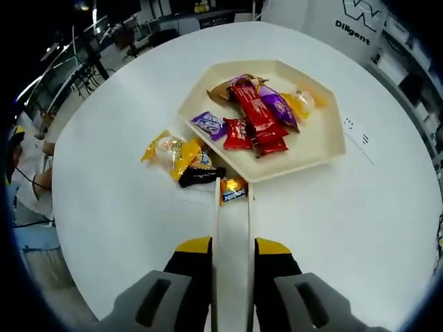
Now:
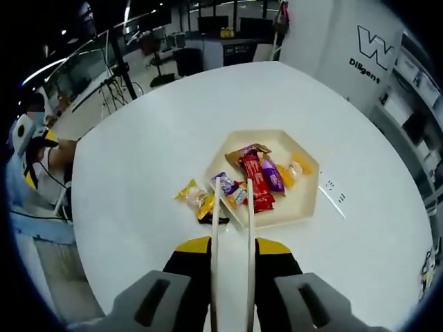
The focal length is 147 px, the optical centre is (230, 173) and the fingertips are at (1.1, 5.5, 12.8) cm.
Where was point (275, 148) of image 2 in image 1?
[274, 80]
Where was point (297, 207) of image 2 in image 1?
[319, 146]
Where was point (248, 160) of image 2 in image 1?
[240, 87]
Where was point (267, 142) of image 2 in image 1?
[261, 75]
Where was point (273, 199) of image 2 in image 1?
[285, 132]
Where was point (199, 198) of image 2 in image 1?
[171, 148]
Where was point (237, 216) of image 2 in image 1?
[234, 163]
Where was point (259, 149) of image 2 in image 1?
[251, 77]
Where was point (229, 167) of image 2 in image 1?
[214, 104]
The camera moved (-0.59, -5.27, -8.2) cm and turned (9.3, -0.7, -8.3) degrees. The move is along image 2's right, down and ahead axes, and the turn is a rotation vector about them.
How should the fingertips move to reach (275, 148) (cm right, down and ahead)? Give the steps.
Match in image 1: (274, 80)
Lens distortion: too large to triangulate
Depth by eye ≈ 30.4 cm
Right of the camera ≈ 9.8 cm
Down from the camera ≈ -5.4 cm
From the fingertips = (right, down, depth) - fingertips = (9.8, -5.4, 30.4) - (1.1, 5.5, 12.8) = (8.7, -10.9, 17.6) cm
Is that point where the fingertips would close? no
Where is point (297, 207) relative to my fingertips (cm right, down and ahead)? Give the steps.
Match in image 1: (319, 146)
Lens distortion: too large to triangulate
Depth by eye ≈ 23.6 cm
Right of the camera ≈ 12.0 cm
Down from the camera ≈ 6.1 cm
From the fingertips = (right, down, depth) - fingertips = (12.0, 6.1, 23.6) - (1.1, 5.5, 12.8) = (10.9, 0.6, 10.8) cm
Is that point where the fingertips would close? no
